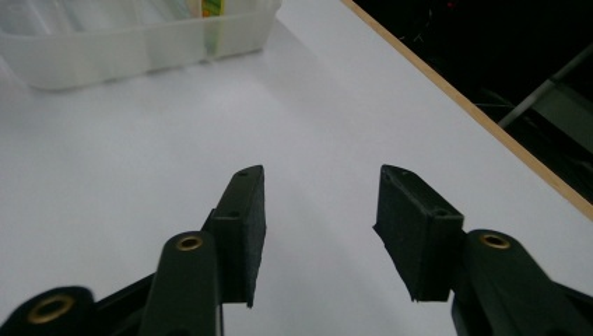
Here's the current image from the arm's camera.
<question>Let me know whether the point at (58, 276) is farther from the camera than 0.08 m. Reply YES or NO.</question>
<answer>YES.</answer>
